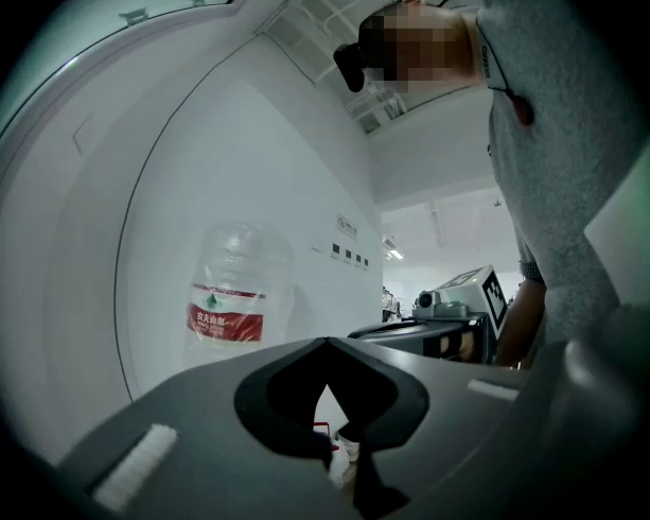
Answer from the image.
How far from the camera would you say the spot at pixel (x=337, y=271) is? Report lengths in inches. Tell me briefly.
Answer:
About 37.7 inches.
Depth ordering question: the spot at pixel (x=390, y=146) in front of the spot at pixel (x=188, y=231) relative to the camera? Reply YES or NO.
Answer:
NO.
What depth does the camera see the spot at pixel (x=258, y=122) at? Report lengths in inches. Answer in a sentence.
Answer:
That's 23.7 inches.
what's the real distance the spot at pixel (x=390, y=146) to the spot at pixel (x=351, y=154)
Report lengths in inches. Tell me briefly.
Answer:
approx 35.1 inches
